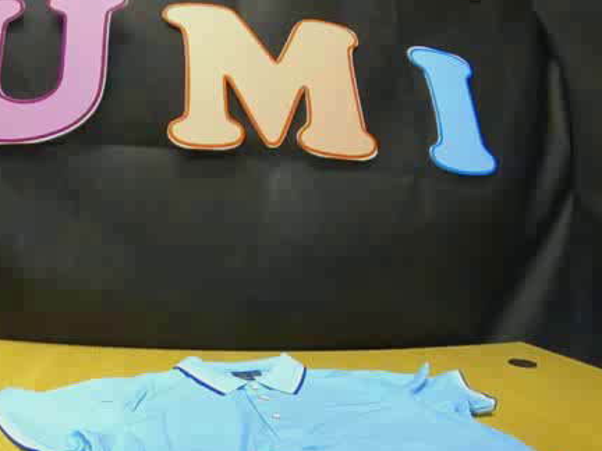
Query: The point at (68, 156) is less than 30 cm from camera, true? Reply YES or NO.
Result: NO.
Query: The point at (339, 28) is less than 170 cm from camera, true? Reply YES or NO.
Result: YES.
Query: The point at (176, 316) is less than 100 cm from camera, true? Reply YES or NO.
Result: YES.
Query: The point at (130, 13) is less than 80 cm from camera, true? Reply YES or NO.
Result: YES.
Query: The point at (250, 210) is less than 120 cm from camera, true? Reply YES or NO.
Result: YES.
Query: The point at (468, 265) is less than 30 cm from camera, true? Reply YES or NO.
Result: NO.
